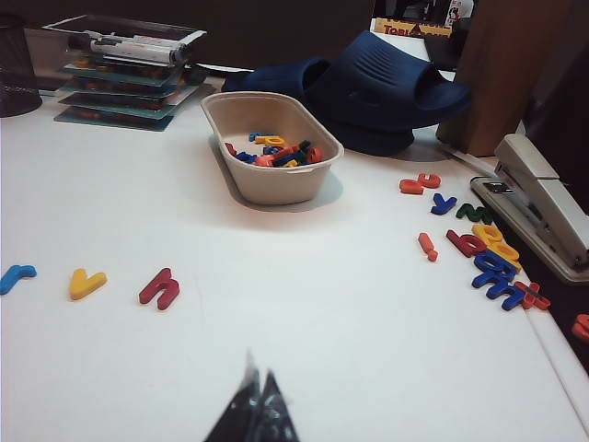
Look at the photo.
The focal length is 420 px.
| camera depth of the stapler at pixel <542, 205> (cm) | 36.5 |
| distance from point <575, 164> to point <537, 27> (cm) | 16.3 |
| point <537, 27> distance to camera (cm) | 44.0 |
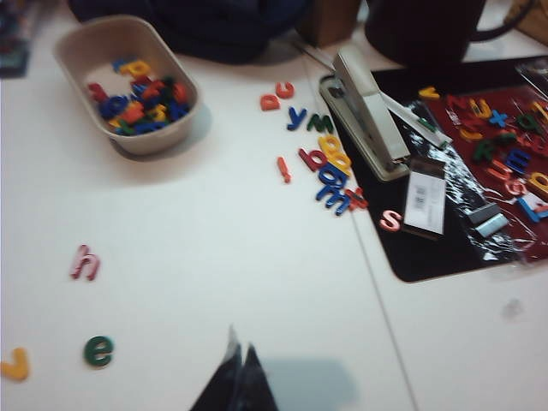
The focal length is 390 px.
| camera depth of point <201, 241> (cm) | 38.0 |
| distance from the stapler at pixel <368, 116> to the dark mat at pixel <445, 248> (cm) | 16.0 |
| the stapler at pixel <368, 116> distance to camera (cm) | 42.3 |
